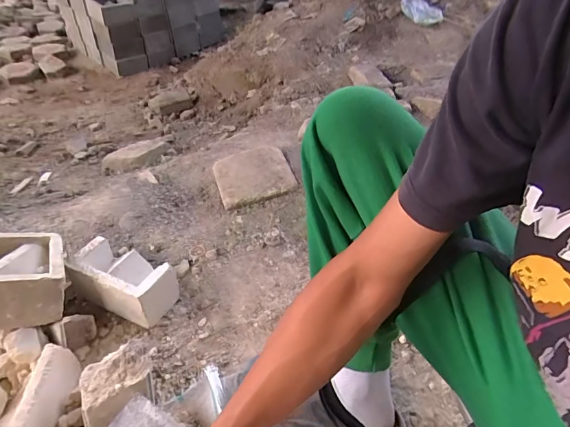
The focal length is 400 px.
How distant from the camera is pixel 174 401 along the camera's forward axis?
0.675m

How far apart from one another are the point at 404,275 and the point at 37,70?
2.436 meters

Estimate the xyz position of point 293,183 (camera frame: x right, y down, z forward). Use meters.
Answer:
(0.022, -0.078, 1.040)

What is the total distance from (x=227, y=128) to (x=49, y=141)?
0.796 m

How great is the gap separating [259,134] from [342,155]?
96.6 centimetres

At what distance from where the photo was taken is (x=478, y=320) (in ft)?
1.262

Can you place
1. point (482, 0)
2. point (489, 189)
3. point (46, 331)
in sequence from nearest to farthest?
point (489, 189) → point (46, 331) → point (482, 0)

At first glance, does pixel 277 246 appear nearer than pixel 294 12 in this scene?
Yes

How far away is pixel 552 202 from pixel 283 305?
0.617 metres

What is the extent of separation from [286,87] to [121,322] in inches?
44.71

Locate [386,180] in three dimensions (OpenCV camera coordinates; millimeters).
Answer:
(110, -36, 434)

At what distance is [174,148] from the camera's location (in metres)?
1.598

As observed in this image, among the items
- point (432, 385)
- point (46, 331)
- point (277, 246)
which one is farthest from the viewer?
point (277, 246)

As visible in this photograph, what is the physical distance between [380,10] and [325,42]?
1.419 ft

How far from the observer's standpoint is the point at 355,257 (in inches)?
14.63

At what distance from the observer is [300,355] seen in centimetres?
37.8

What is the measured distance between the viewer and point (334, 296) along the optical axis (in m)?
0.375

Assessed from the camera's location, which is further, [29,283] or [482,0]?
[482,0]

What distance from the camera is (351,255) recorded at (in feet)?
1.237

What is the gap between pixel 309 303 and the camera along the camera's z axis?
15.04 inches

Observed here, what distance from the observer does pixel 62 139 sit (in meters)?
1.768

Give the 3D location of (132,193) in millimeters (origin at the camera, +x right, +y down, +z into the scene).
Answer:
(-423, -54, 1108)

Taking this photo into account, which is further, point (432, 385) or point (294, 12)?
point (294, 12)
